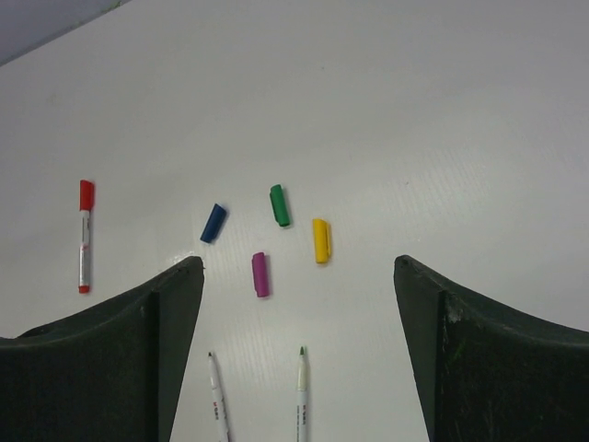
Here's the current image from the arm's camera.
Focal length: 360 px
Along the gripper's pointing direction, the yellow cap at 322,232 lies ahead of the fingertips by 0.124 metres.
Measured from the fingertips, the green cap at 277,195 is 0.215 metres away.
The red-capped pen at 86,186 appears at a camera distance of 0.444 metres.
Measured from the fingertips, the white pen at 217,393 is 0.236 metres away.
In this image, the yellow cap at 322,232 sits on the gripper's right.
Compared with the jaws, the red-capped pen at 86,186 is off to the left.
